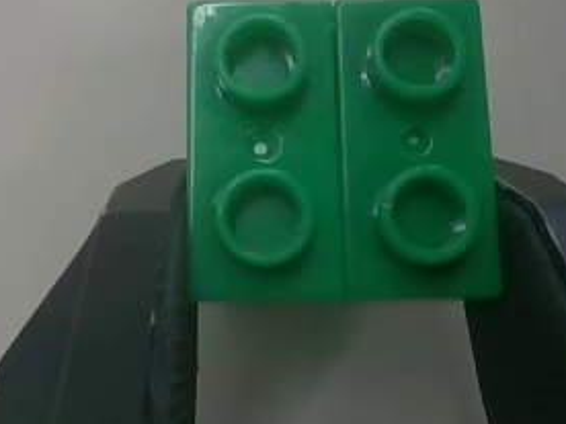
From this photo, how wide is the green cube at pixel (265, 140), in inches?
Roughly 0.6 in
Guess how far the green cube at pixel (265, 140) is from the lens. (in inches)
Roughly 3.4 in
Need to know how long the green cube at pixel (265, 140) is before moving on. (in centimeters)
Roughly 3.2 cm
